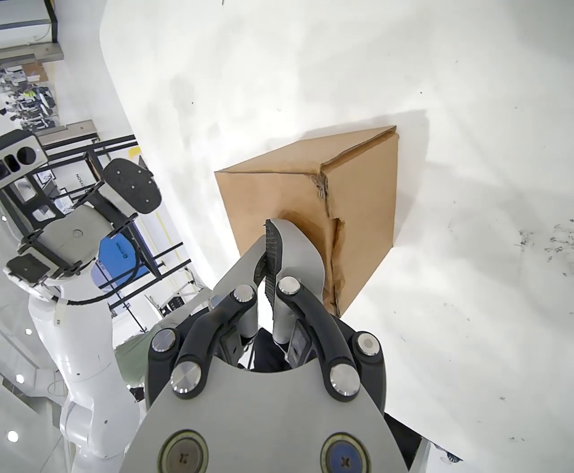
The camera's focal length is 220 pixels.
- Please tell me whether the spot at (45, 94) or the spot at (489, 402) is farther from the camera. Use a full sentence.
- Of the two, the spot at (45, 94) and the spot at (489, 402), the farther is the spot at (45, 94).
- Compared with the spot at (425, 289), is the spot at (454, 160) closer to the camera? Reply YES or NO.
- YES
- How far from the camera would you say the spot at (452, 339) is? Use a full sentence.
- Measured from the camera, the spot at (452, 339) is 6.2 inches away.
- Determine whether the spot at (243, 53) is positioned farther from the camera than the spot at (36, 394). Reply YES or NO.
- NO
